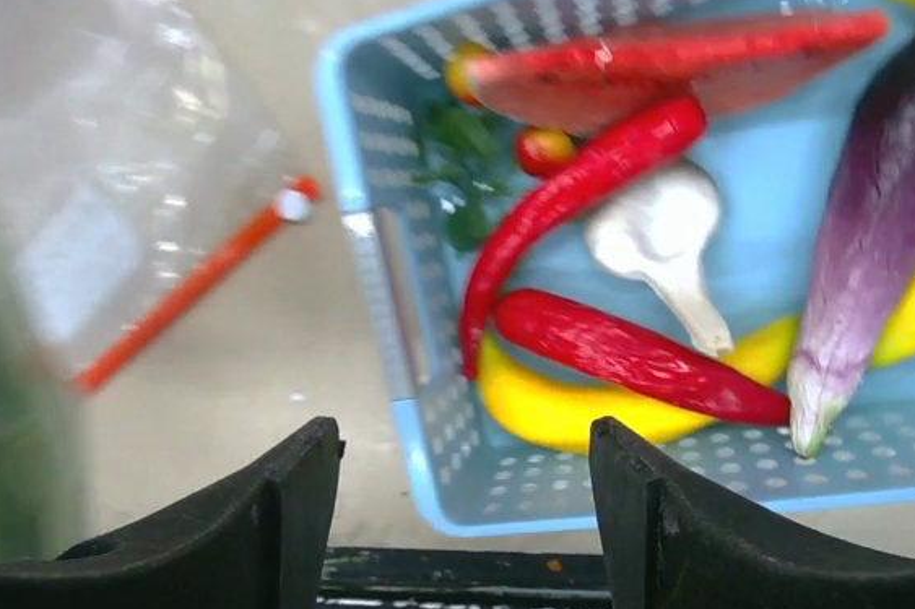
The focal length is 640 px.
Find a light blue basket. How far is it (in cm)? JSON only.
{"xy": [904, 444], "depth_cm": 25.9}
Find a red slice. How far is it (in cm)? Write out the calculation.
Position in the image: (576, 86)
Opposite edges: (479, 98), (868, 44)
Apparent size = sqrt((868 - 479)^2 + (98 - 44)^2) = 393 px
Physical size: about 14.3 cm
Depth = focal length * physical size / apparent size = 640 * 14.3 / 393 = 23.3 cm
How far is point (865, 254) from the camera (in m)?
0.251
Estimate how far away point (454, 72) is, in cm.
26.4
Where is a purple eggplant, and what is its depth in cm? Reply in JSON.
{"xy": [897, 176], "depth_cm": 24.3}
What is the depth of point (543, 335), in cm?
29.5
